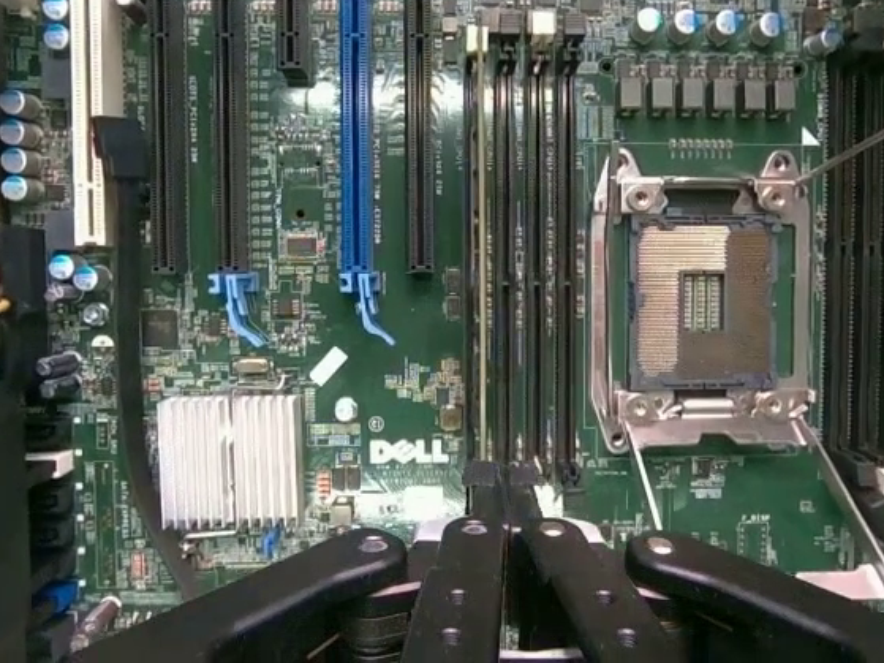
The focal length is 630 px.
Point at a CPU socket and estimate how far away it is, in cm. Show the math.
Location: (698, 298)
Endpoints: (698, 178), (702, 436)
Apparent size = √((702 - 698)² + (436 - 178)²) = 258 px
Physical size ≈ 8.5 cm
Distance from the camera = focal length · physical size / apparent size = 630 · 8.5 / 258 = 20.8 cm
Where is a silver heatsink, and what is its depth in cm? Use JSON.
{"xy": [228, 458], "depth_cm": 20.1}
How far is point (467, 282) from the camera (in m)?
0.21
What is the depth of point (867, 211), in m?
0.21
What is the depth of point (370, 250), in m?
0.20
